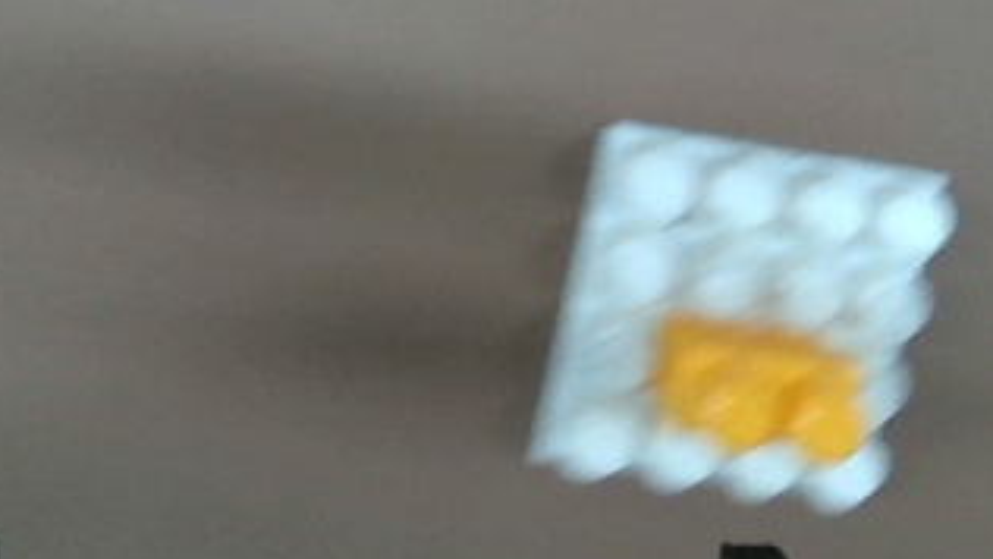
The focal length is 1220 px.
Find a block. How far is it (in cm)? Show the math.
Pixel: (771, 387)
Edge pixels: (650, 380), (862, 405)
Apparent size = √((862 − 650)² + (405 − 380)²) = 213 px
True size ≈ 7.3 cm
Depth = focal length × true size ÷ apparent size = 1220 × 7.3 ÷ 213 = 41.8 cm
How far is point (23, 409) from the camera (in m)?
0.43
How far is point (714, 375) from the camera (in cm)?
42.2
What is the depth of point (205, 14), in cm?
41.2
